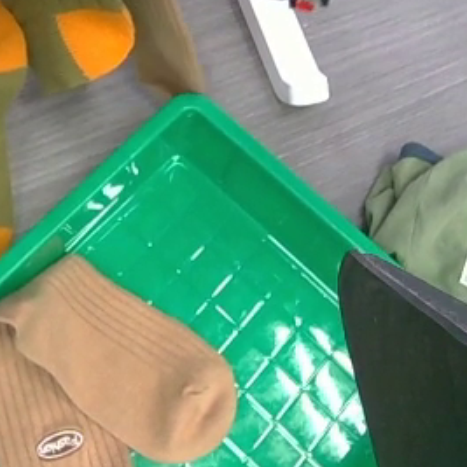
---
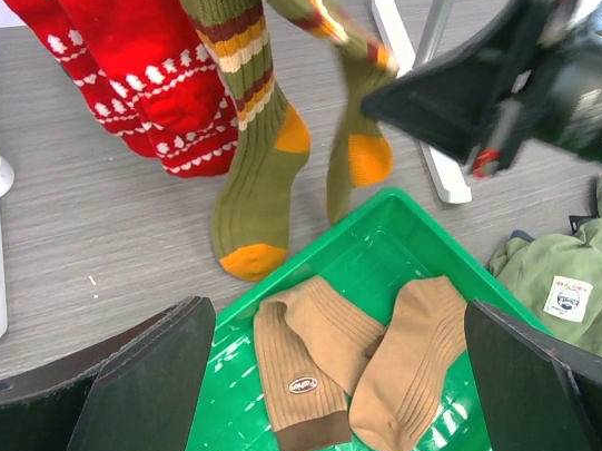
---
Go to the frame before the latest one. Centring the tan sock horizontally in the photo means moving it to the right.
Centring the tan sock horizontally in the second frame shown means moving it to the left.
